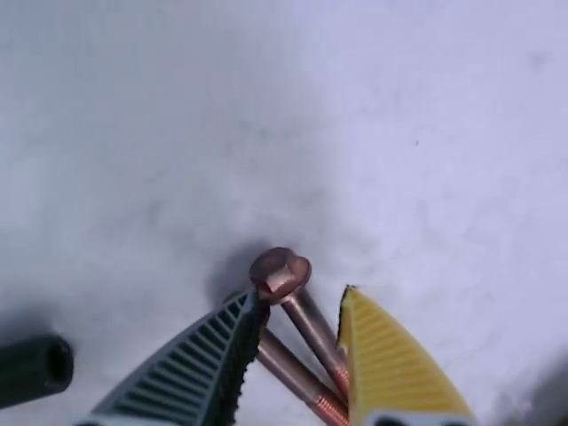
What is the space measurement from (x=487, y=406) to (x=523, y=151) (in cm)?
11.1

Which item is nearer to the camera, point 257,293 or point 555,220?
point 257,293

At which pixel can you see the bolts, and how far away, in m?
(293, 305), 0.135 m

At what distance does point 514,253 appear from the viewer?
0.15 metres

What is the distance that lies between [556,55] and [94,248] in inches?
6.58

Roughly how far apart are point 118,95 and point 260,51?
0.04 m

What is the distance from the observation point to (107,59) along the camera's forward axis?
0.12 meters

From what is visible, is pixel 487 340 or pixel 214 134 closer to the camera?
pixel 214 134

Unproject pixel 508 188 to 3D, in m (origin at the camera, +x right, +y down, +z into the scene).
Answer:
(0.081, -0.009, 0.147)

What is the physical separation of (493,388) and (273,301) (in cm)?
11.7

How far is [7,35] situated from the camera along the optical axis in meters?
0.11

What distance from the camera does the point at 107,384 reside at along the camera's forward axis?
0.471 feet

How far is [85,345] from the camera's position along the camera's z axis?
0.14m

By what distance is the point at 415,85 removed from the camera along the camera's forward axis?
5.16 inches

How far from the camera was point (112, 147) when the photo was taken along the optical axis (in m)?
0.12

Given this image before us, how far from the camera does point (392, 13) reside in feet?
0.41

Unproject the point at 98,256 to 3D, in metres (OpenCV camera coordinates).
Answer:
(-0.061, 0.014, 0.131)
